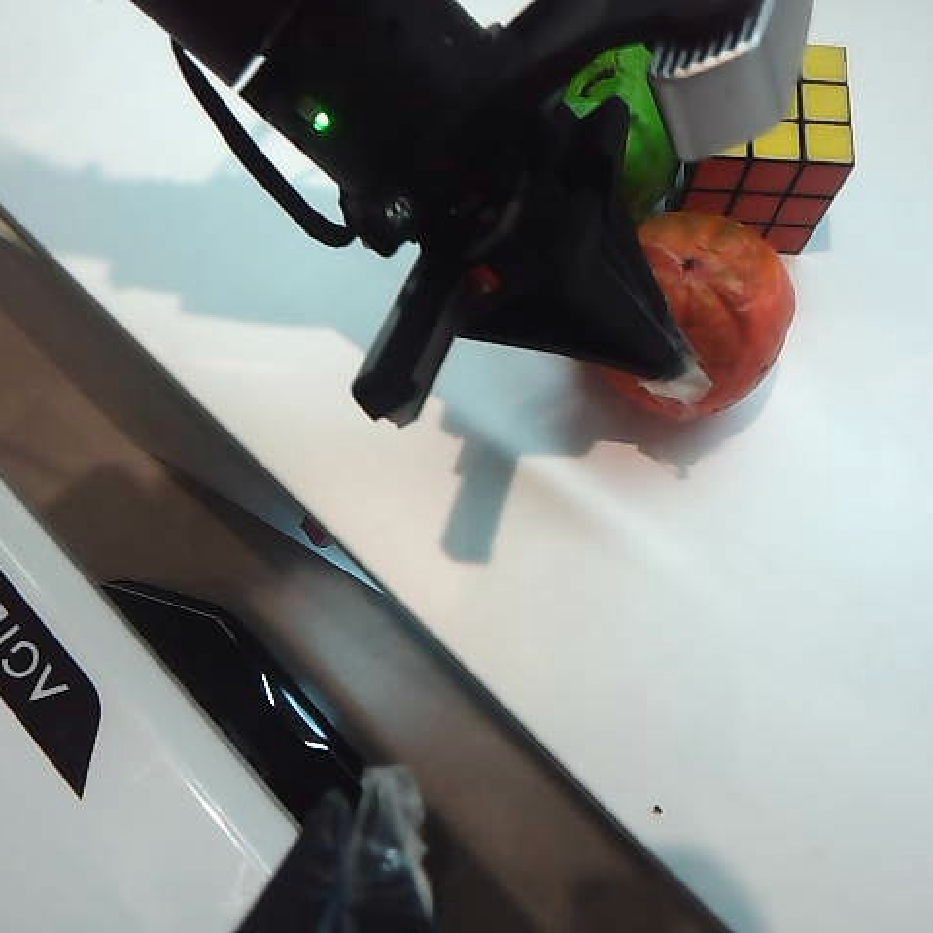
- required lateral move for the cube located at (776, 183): Right
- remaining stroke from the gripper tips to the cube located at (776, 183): 282 mm
